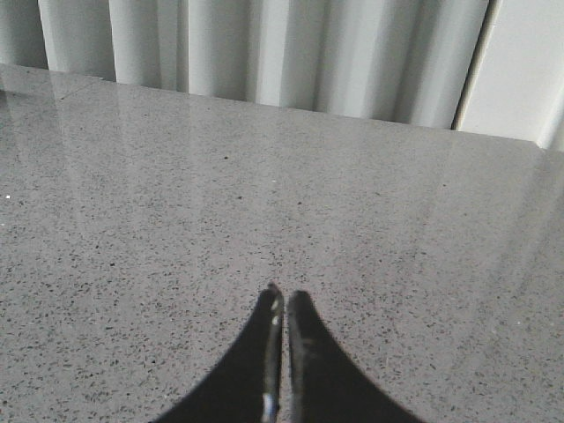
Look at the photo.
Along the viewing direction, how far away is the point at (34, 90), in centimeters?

Approximately 63.4 centimeters.

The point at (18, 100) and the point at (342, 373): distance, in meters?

Approximately 0.666 meters.

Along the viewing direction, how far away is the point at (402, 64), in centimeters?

Approximately 65.0 centimeters.

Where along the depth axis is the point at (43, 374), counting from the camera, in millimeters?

Approximately 245 millimeters.

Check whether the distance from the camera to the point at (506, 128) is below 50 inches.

Yes.

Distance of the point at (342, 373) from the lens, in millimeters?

Approximately 75 millimeters.

